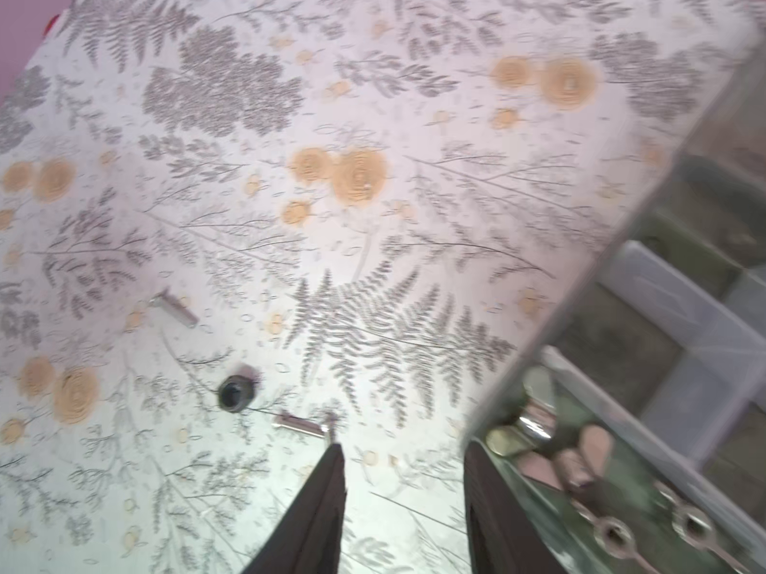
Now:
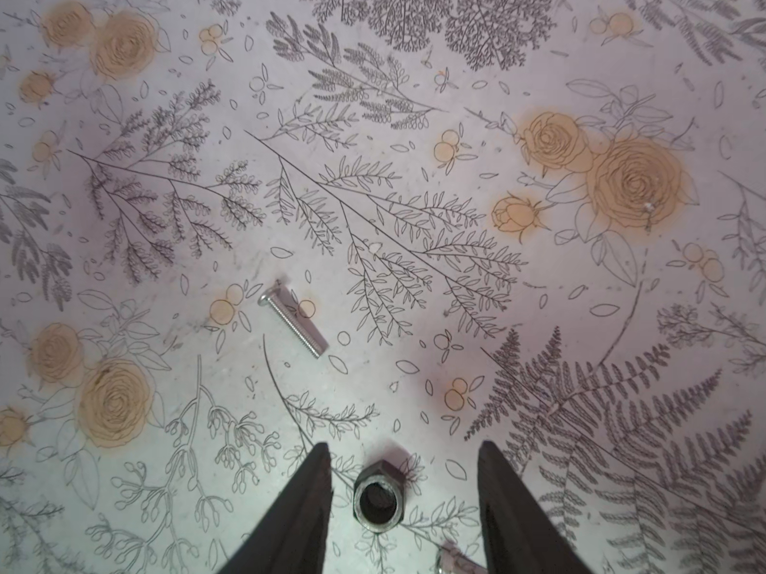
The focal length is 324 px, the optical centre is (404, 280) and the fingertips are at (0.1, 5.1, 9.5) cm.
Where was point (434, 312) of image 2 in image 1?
[258, 281]
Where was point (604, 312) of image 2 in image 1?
[352, 252]
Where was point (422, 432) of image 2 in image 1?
[259, 353]
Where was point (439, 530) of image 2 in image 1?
[277, 406]
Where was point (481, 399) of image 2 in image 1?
[290, 322]
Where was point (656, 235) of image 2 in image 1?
[374, 201]
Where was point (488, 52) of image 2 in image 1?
[268, 124]
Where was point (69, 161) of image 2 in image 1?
[29, 258]
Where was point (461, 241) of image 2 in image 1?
[267, 236]
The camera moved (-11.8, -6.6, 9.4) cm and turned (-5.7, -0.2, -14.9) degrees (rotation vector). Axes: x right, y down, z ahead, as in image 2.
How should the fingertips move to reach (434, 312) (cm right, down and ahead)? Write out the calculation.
Same point in image 1: (258, 281)
Lens distortion: small
With the camera's turn undone = (258, 281) rotated by (5.7, 0.2, 14.9) degrees = (267, 211)
Shift in x = 267 - 434 = -167 px
Pixels from centre = 267 - 404 = -137 px
Depth = (focal length * move right - pixels from centre * move ahead) / shift = (324 * (-11.8) - (-137) * 9.4) / (-167) = (-3823.2 - (-1287.8)) / (-167) = -2535.4 / (-167) = 15.2 cm
Right of the camera = (x - centre x) * depth / focal length = (434 - 404) * 15.2 / 324 = 1.4 cm
Down from the camera = (y - centre y) * depth / focal length = (312 - 280) * 15.2 / 324 = 1.5 cm
Offset = (right, down, depth) - fingertips = (1.4, 1.5, 15.2) - (0.1, 5.1, 9.5) = (1.3, -3.6, 5.7) cm
Between the fingers? no
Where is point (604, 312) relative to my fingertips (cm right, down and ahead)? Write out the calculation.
Same point in image 1: (352, 252)
Lens distortion: small
With the camera's turn undone = (352, 252) rotated by (5.7, 0.2, 14.9) degrees = (366, 207)
Shift in x = 366 - 604 = -238 px
Pixels from centre = 366 - 404 = -38 px
Depth = (focal length * move right - pixels from centre * move ahead) / shift = (324 * (-11.8) - (-38) * 9.4) / (-238) = (-3823.2 - (-357.2)) / (-238) = -3466 / (-238) = 14.6 cm
Right of the camera = (x - centre x) * depth / focal length = (604 - 404) * 14.6 / 324 = 9.0 cm
Down from the camera = (y - centre y) * depth / focal length = (312 - 280) * 14.6 / 324 = 1.4 cm
Offset = (right, down, depth) - fingertips = (9.0, 1.4, 14.6) - (0.1, 5.1, 9.5) = (8.9, -3.7, 5.1) cm
Between the fingers? no
